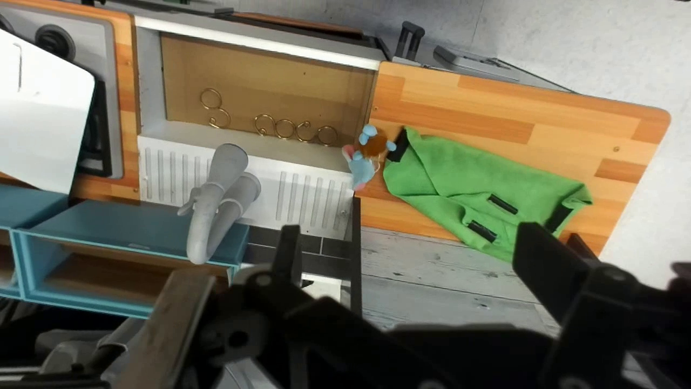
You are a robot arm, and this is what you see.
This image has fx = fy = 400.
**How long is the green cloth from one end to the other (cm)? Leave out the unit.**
27.4

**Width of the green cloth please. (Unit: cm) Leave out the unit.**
13.8

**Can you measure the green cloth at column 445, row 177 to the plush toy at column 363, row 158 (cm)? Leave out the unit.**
12.0

